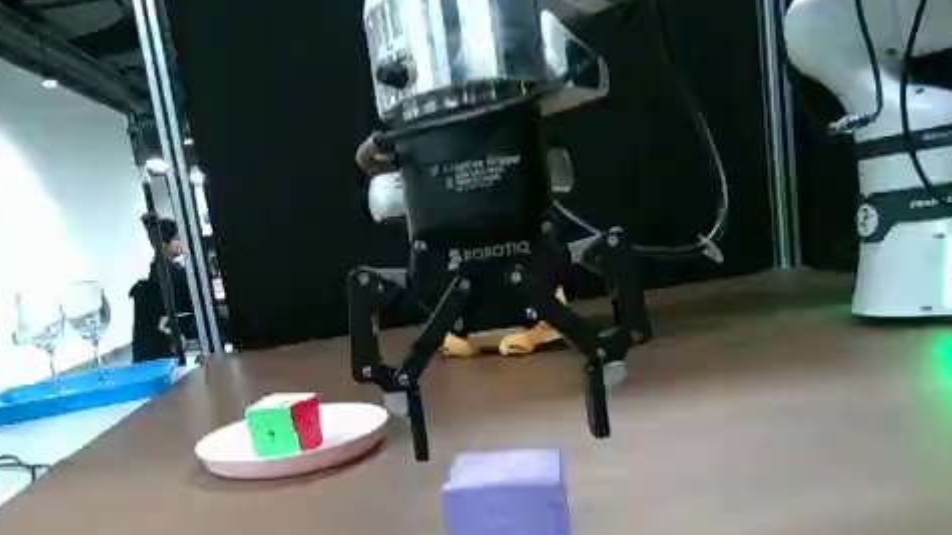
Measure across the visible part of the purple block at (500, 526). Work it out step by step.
Real size ≈ 5.9 cm
Endpoints: (447, 530), (567, 522)
Apparent size = √((567 - 447)² + (530 - 522)²) = 120 px
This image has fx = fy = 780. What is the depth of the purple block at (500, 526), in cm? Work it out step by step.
Distance = focal length × real size / apparent size = 780 × 5.9 / 120 = 38.4 cm
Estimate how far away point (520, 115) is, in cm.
35.6
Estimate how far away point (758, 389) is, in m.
0.70
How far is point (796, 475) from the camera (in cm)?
49.5
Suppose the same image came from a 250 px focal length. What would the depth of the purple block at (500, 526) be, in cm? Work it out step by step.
Distance = focal length × real size / apparent size = 250 × 5.9 / 120 = 12.3 cm
